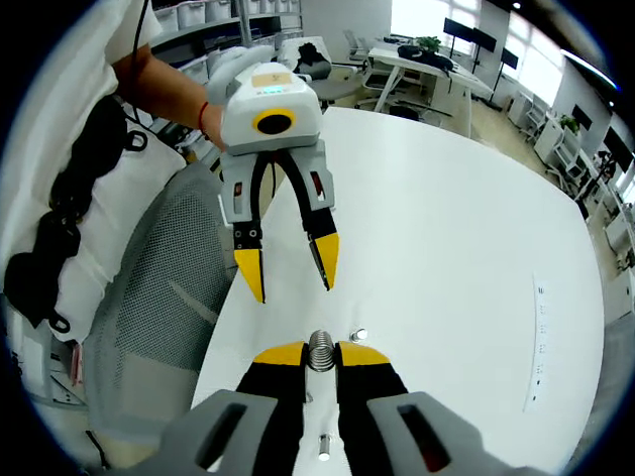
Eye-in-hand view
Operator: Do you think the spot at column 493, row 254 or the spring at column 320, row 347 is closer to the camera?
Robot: The spring at column 320, row 347
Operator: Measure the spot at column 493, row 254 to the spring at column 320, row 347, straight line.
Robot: Around 15.6 inches
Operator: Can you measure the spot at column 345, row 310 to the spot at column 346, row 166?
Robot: Around 11.6 inches
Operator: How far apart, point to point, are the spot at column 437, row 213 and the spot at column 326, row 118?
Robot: Around 16.2 inches
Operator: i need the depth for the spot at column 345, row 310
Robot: Around 11.2 inches
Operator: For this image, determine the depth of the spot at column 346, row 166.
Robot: Around 17.1 inches
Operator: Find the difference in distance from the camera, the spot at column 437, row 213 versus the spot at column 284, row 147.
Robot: Around 7.7 inches
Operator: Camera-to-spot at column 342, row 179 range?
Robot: Around 16.3 inches
